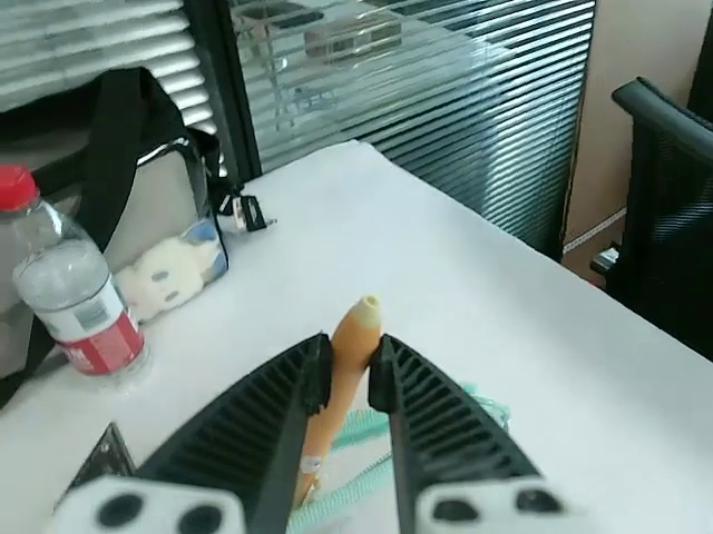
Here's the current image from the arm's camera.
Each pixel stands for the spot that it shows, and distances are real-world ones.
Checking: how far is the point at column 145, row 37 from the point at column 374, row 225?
approx. 0.323m
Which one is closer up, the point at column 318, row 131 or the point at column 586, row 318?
the point at column 586, row 318
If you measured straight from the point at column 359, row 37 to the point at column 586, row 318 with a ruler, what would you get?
approx. 0.498m
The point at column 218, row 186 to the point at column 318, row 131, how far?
approx. 0.323m
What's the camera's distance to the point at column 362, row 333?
approx. 0.132m
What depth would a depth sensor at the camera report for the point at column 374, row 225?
approx. 0.591m
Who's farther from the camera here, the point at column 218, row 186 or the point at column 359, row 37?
the point at column 359, row 37
